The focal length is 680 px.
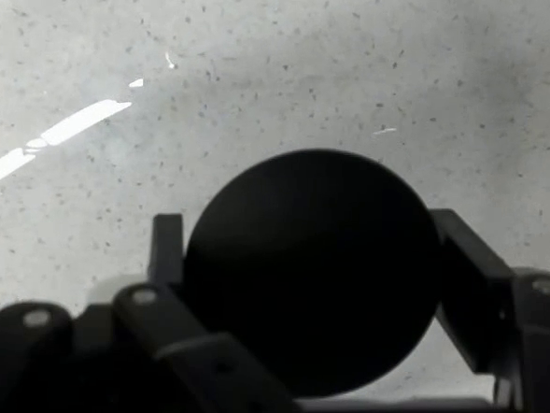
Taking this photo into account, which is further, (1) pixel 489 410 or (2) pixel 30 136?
(2) pixel 30 136

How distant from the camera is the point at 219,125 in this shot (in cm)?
32.9

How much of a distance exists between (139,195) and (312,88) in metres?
0.100

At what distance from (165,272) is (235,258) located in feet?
0.063

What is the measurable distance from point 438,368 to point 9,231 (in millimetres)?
248

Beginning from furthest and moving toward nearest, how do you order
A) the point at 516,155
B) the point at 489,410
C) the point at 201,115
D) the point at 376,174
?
1. the point at 516,155
2. the point at 201,115
3. the point at 376,174
4. the point at 489,410

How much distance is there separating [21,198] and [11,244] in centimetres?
2.7

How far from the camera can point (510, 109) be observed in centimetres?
34.9

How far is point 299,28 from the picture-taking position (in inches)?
12.47

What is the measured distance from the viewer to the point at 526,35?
1.100ft

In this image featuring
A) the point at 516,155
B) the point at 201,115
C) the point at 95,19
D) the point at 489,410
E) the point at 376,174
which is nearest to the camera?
the point at 489,410

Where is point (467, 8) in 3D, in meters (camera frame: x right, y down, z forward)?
(0.087, -0.091, 0.325)

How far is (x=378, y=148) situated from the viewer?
1.135 ft

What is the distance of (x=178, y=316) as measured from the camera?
0.114 m

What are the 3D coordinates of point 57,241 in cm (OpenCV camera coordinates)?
(-11.2, 1.8, 33.9)

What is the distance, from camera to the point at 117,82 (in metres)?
0.313

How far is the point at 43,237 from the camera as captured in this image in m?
0.338

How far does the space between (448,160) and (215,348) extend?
10.85 inches

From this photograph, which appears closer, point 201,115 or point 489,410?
point 489,410

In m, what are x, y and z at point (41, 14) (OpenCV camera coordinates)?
(-0.106, -0.087, 0.295)

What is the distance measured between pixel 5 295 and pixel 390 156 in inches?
8.33

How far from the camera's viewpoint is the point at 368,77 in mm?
331
